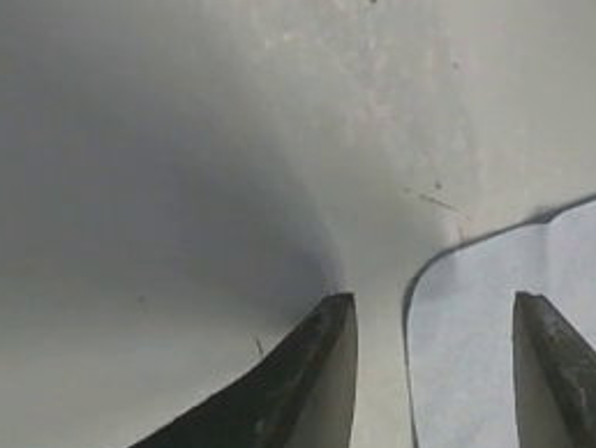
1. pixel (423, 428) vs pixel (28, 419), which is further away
Pixel (423, 428)
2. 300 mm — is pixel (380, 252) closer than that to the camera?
Yes
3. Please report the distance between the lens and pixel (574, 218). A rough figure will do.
166 mm
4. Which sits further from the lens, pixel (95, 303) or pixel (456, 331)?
Pixel (456, 331)
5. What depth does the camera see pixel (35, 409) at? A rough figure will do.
140 mm
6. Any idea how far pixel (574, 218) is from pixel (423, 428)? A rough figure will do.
49 mm
